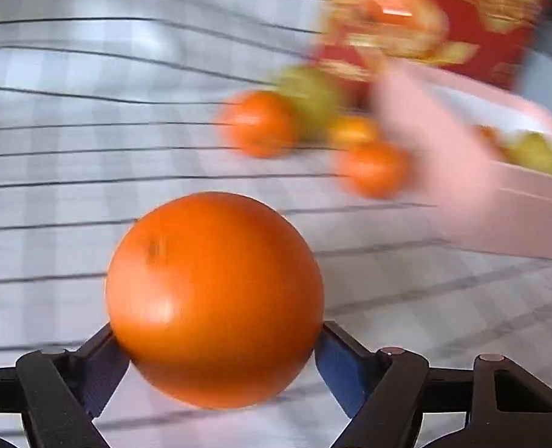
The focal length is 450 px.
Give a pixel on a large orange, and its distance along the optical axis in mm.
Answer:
(215, 298), 106 mm

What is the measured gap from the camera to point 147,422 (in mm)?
153

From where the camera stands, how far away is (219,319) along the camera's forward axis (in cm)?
10.6

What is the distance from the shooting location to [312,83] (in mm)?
325

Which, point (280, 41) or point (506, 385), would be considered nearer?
point (506, 385)

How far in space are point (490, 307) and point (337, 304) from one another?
4.15 inches

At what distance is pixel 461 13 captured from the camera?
39.6 cm

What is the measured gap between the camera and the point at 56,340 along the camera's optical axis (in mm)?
169

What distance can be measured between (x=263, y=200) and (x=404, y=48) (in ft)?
0.797

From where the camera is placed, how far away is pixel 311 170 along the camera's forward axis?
33.1 centimetres

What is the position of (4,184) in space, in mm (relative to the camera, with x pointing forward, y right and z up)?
(236, -161, 23)

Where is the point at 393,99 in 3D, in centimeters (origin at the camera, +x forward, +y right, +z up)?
(39.4, 10.8, 11.1)

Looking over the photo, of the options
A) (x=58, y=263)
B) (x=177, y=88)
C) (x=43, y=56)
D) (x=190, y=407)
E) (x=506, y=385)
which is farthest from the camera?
(x=177, y=88)

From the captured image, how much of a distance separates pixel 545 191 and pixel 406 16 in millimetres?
221

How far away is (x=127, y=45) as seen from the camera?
33.7 cm

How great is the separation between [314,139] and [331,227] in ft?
0.378

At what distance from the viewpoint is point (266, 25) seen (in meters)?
0.439

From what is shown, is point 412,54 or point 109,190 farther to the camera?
point 412,54
